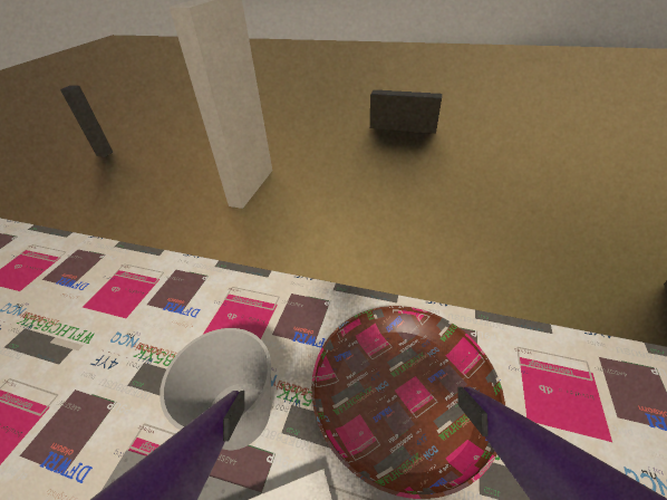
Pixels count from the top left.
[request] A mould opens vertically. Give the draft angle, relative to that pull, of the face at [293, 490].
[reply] 90 degrees
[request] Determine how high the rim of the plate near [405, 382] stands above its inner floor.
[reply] 2.0cm
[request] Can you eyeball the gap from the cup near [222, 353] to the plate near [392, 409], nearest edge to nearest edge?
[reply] 3.9cm
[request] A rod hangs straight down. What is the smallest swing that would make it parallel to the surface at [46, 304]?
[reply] 90 degrees
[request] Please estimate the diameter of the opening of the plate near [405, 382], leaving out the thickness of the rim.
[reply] 17.7cm
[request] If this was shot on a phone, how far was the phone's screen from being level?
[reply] 46 degrees
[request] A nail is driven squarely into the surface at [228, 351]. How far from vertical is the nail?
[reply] 80 degrees
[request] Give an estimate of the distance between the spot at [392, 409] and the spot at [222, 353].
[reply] 17.5cm
